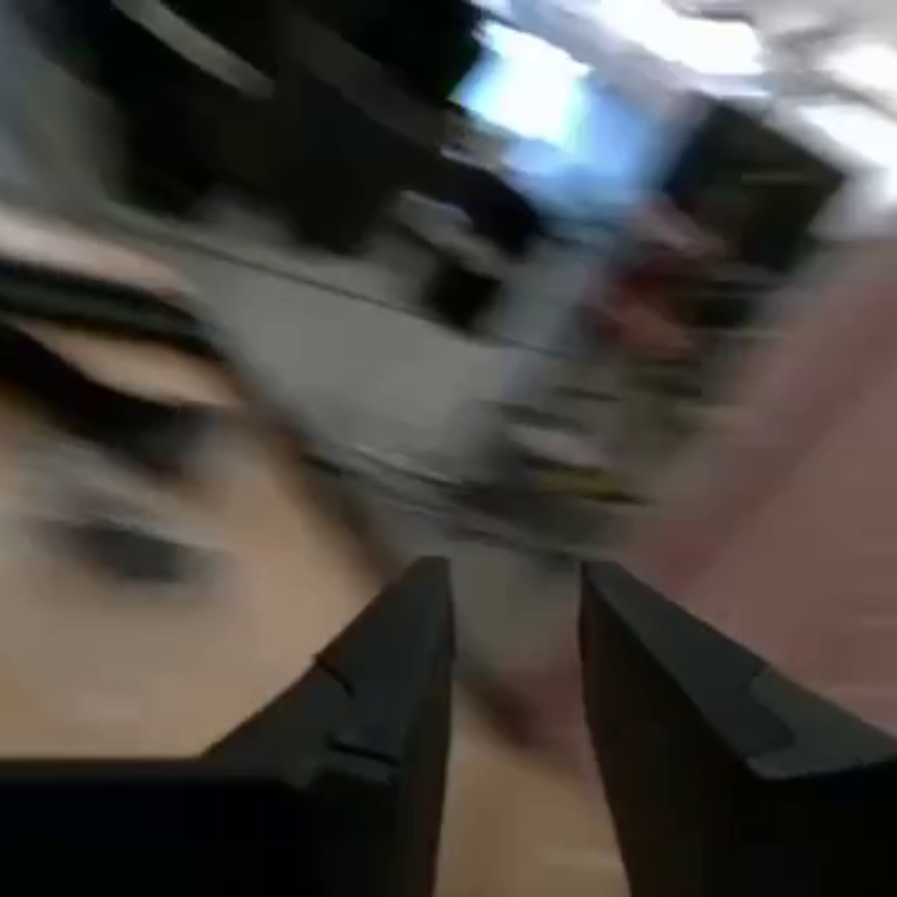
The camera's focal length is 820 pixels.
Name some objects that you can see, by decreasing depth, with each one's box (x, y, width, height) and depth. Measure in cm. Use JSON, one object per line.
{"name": "black plastic object", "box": [661, 100, 186, 176], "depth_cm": 258.9}
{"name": "black plastic object", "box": [58, 519, 135, 65], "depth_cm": 49.4}

